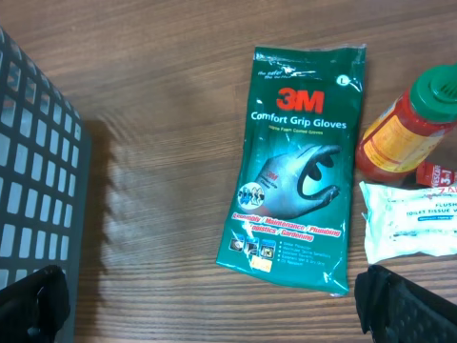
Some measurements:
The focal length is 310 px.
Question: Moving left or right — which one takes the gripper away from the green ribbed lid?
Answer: left

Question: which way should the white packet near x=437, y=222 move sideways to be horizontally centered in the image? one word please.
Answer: left

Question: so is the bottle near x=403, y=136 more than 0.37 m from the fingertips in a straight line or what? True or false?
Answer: false

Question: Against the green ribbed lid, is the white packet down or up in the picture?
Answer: down

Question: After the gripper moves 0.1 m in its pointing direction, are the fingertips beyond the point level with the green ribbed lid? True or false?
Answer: false

